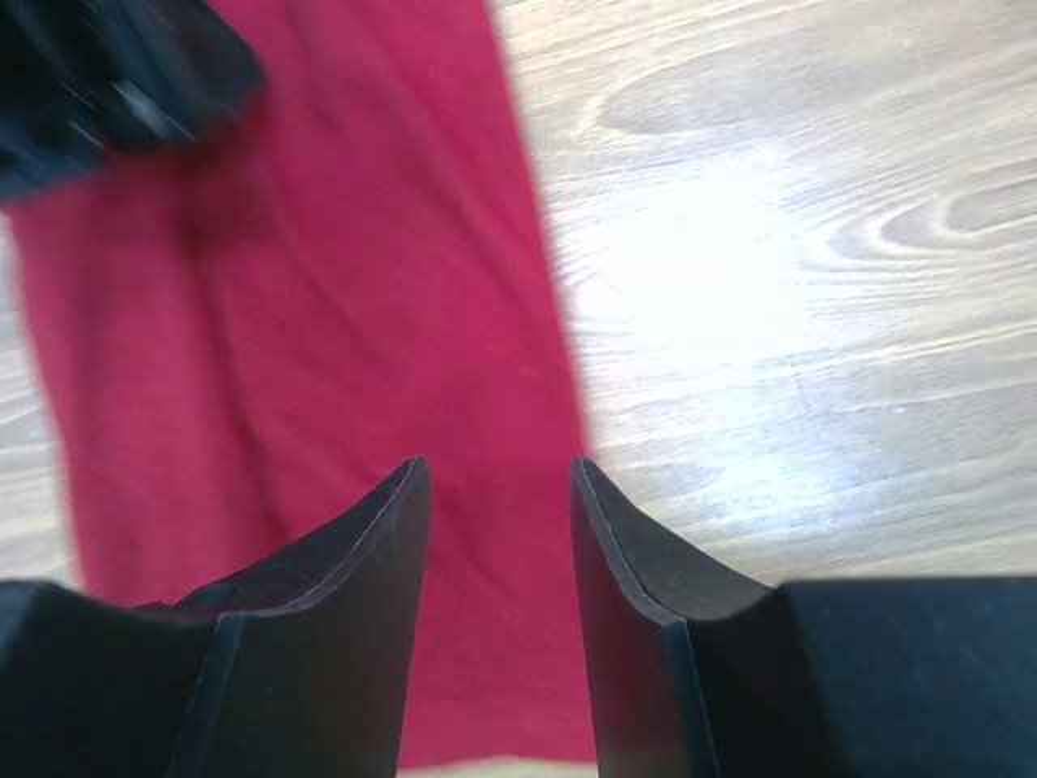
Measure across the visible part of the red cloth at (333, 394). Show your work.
Real size ≈ 21.7 cm
Opposite edges: (64, 451), (565, 346)
Size in the image = √((565 - 64)² + (451 - 346)²) = 512 px
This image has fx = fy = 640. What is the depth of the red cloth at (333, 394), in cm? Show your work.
Depth = focal length · real size / size in the image = 640 · 21.7 / 512 = 27.1 cm
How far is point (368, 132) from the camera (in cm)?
25.1
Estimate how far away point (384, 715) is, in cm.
10.4
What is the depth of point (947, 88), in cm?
23.5
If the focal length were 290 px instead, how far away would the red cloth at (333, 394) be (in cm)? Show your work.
Depth = focal length · real size / size in the image = 290 · 21.7 / 512 = 12.3 cm
